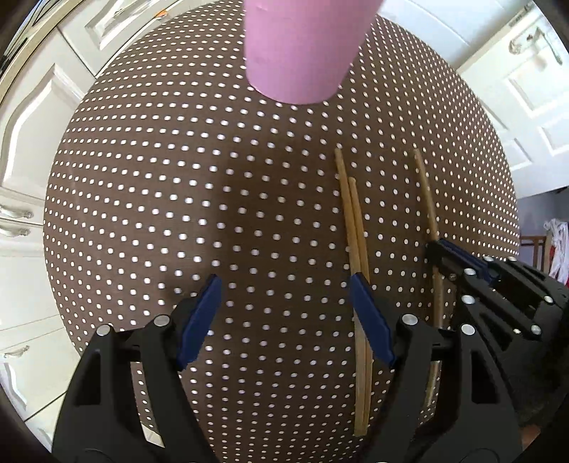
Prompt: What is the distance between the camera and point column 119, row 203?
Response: 4.5 in.

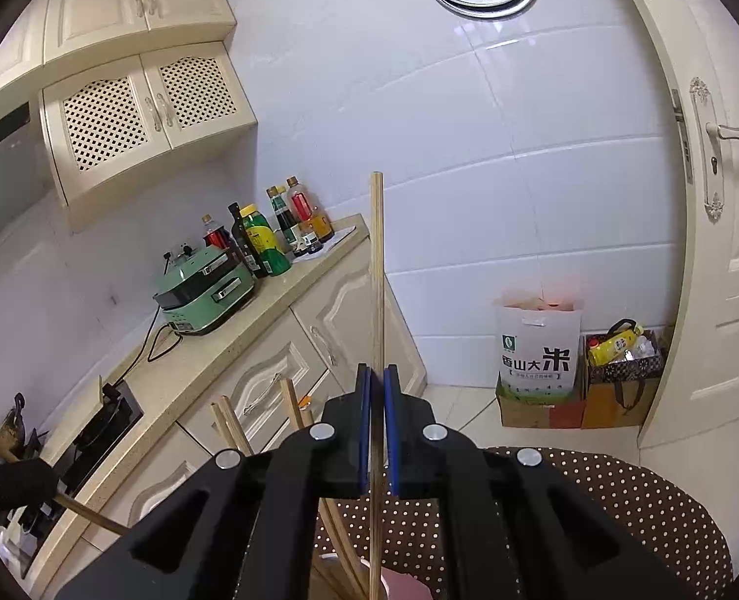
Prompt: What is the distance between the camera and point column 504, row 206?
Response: 27.5 in.

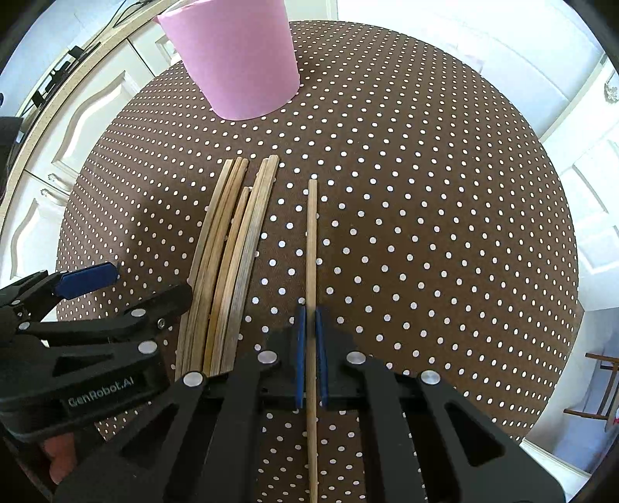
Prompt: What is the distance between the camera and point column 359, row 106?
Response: 5.5 in.

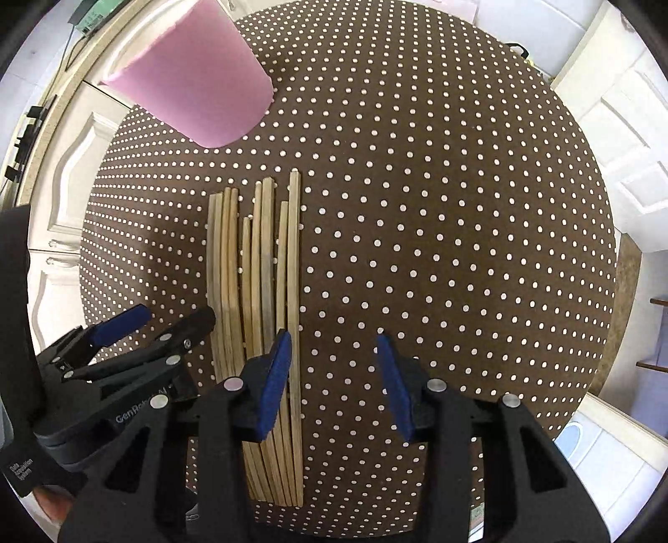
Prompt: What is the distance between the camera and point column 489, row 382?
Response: 5.8 in.

